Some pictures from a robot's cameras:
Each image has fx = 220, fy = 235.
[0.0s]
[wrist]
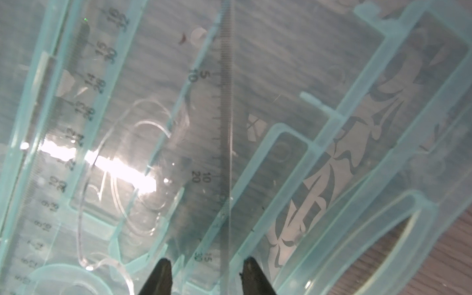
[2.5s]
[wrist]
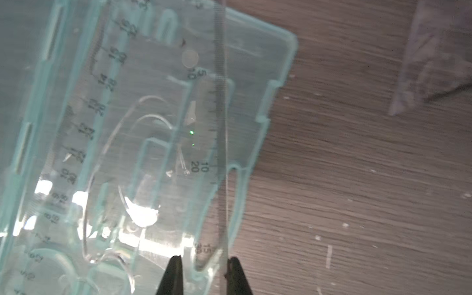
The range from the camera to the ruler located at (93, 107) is 14 cm.
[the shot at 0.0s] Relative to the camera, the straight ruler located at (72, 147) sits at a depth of 8 cm.
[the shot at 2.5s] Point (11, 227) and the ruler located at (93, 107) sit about 10 cm from each other.
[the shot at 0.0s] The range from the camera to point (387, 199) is 10 cm.
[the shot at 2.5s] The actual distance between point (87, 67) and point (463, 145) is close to 26 cm.
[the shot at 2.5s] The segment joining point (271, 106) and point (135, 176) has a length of 11 cm.
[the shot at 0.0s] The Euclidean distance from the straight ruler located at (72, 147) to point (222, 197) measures 6 cm.
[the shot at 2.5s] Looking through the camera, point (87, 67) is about 14 cm away.
